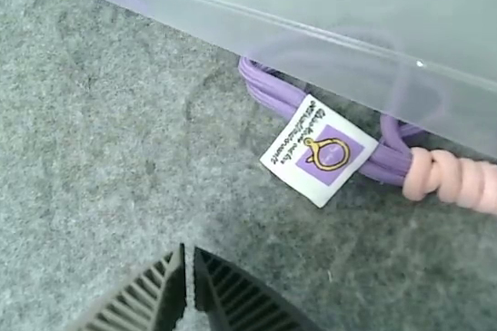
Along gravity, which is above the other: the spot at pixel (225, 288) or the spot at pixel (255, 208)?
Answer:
Of the spot at pixel (225, 288) and the spot at pixel (255, 208), the spot at pixel (225, 288) is higher.
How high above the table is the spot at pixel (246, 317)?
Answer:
The spot at pixel (246, 317) is 5.6 centimeters above the table.
